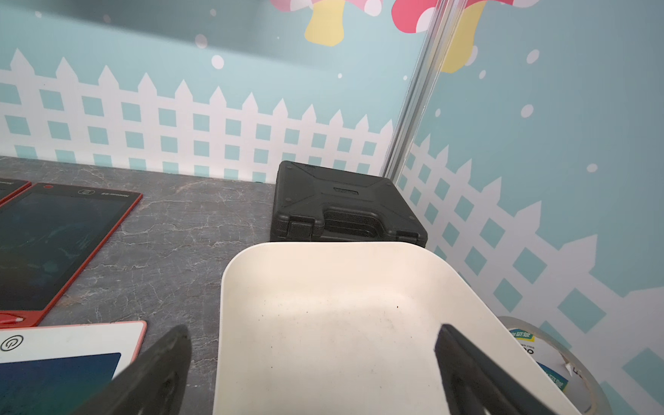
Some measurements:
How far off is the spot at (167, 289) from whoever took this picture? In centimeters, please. Around 27.5cm.
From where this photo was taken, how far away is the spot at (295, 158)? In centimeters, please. Around 56.2cm.
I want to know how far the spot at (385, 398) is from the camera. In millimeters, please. Around 246mm.
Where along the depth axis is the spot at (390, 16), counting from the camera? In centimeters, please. Around 47.8cm.
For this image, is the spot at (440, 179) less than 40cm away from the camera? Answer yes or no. No.
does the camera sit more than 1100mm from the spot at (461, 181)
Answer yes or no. No.
